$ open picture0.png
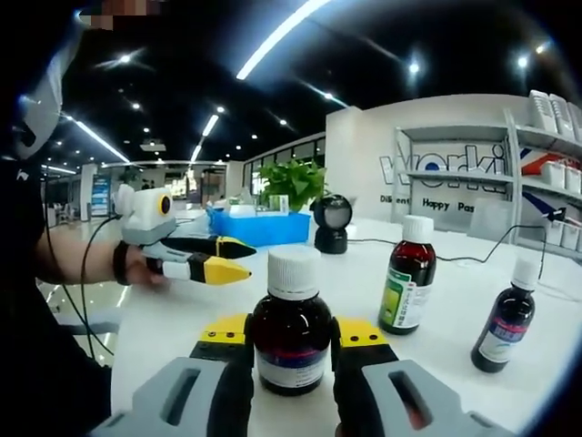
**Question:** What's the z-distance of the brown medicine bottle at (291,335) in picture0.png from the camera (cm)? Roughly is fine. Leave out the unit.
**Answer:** 8

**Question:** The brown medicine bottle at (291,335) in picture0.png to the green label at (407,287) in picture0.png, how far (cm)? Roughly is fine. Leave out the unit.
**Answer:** 11

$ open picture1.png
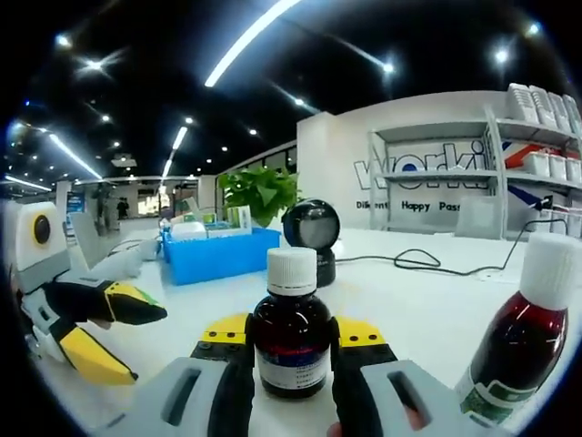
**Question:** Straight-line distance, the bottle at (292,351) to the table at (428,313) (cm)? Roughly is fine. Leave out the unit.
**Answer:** 19

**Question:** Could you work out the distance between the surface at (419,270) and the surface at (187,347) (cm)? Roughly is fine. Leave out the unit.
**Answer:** 40

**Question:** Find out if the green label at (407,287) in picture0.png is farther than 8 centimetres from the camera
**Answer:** yes

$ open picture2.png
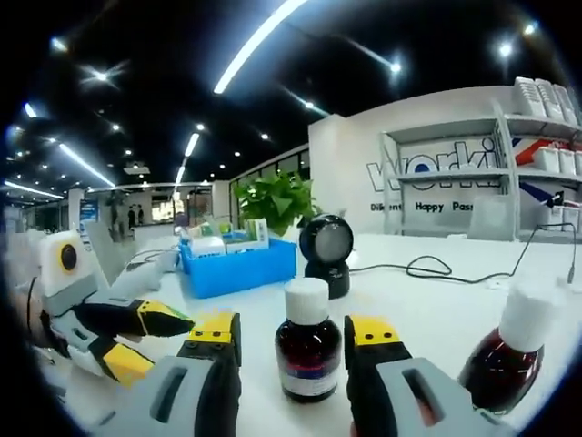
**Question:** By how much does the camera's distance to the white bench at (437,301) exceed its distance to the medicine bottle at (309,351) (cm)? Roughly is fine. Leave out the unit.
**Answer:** 13

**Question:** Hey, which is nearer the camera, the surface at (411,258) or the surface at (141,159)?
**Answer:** surface at (411,258)

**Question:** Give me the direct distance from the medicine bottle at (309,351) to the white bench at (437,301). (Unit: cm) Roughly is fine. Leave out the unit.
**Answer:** 25

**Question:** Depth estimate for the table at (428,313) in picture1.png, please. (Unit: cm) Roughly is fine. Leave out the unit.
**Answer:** 17

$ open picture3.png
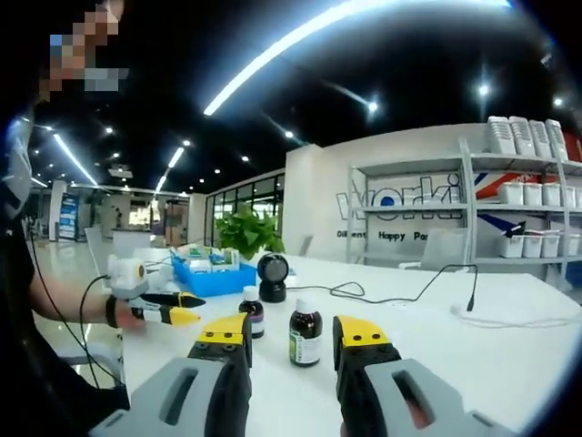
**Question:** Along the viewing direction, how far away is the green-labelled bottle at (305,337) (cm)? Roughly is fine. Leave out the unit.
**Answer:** 23

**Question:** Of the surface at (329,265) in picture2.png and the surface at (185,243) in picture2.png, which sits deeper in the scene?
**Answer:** surface at (185,243) in picture2.png

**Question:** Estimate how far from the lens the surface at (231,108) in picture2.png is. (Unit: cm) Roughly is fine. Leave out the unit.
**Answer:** 279

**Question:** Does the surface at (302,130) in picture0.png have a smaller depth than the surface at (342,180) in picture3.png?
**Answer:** no

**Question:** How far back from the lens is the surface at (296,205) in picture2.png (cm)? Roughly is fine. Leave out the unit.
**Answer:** 68

